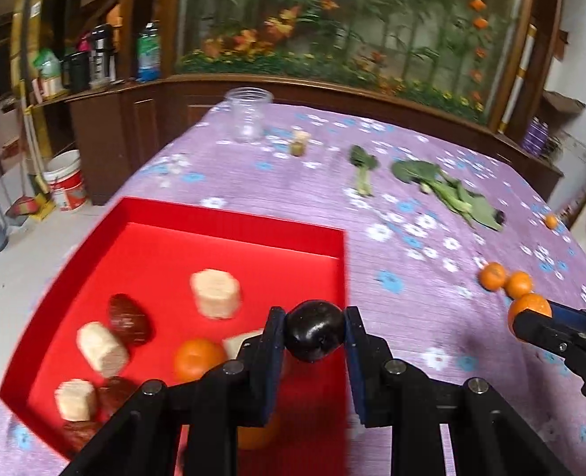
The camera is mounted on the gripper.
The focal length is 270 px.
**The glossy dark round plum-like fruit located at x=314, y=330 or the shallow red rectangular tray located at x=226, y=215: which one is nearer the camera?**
glossy dark round plum-like fruit

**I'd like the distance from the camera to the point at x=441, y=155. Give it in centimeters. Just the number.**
54.3

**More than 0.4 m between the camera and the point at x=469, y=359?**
No

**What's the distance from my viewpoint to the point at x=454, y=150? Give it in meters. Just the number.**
0.595

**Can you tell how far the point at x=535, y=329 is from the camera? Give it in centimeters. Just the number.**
10.5

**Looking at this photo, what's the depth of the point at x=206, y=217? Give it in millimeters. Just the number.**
250

